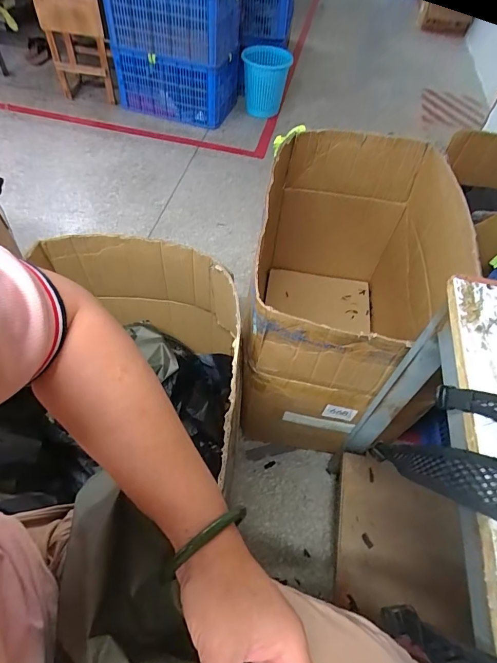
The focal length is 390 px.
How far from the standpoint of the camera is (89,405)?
276 mm

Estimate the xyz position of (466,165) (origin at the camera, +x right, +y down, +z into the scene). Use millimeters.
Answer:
(647, -491, 1145)

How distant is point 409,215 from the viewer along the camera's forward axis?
117.8 cm

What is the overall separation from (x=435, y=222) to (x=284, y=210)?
0.474 meters

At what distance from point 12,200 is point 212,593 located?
1782 mm

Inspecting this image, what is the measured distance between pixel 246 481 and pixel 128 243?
27.20 inches

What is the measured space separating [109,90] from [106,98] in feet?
0.140

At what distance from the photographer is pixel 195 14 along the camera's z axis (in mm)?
1733

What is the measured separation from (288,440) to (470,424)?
2.280 feet

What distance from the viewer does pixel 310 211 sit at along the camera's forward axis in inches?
50.91

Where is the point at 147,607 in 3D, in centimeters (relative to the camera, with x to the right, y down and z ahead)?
(-7.6, 20.8, 29.2)

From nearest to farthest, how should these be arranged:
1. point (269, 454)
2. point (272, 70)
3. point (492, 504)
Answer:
point (492, 504), point (269, 454), point (272, 70)

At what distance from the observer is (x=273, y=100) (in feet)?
6.949

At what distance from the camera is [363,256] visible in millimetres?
1376

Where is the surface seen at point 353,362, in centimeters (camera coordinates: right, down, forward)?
(19.9, 5.8, 73.1)

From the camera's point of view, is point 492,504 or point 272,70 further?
point 272,70

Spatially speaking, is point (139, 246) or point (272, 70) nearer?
point (139, 246)

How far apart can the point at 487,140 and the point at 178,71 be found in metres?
1.429

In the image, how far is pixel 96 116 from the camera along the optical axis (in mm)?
2042

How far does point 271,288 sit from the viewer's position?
1444 millimetres

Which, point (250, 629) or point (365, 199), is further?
point (365, 199)

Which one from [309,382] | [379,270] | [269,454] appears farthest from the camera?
[379,270]

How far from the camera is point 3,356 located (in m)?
0.233
